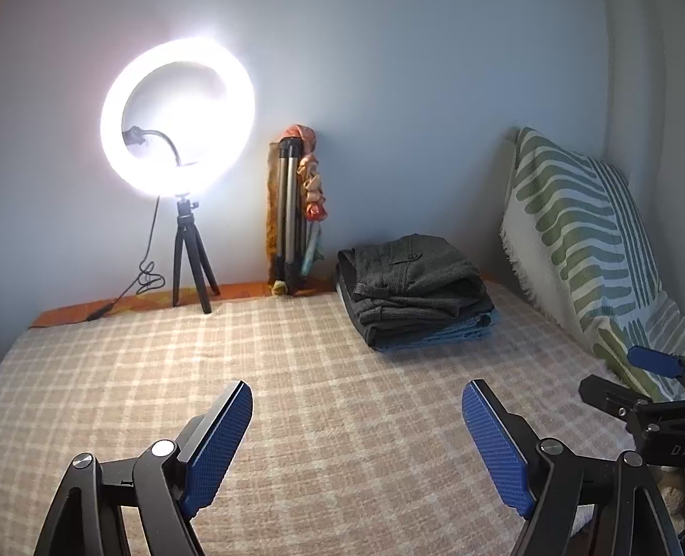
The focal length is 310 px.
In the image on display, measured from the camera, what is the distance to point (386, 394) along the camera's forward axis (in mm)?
382

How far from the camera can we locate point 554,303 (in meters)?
0.586

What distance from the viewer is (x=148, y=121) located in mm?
401

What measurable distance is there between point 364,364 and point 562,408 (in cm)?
30.9

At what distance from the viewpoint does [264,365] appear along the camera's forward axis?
42.0 cm

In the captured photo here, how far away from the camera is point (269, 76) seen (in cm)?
47.3

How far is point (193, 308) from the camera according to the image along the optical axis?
539mm

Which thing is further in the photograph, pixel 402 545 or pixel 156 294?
pixel 156 294

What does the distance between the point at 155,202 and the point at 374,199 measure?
43.7 centimetres

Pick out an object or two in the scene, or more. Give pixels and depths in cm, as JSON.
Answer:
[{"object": "small tripod", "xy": [184, 216], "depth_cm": 48.7}, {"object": "green striped cushion", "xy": [578, 246], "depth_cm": 54.2}]

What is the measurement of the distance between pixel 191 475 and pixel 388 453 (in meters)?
0.291

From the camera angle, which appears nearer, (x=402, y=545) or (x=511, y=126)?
(x=402, y=545)

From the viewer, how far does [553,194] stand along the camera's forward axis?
0.592 meters

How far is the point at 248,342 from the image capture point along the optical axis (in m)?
0.465

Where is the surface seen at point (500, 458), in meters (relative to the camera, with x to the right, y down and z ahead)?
(0.044, 0.050, 0.069)

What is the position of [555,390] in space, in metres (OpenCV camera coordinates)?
(0.327, 0.169, 0.380)

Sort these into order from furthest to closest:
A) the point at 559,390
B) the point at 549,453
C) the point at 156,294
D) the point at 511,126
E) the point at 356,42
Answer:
the point at 511,126 > the point at 156,294 > the point at 356,42 > the point at 559,390 > the point at 549,453

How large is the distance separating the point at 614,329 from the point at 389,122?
24.84 inches
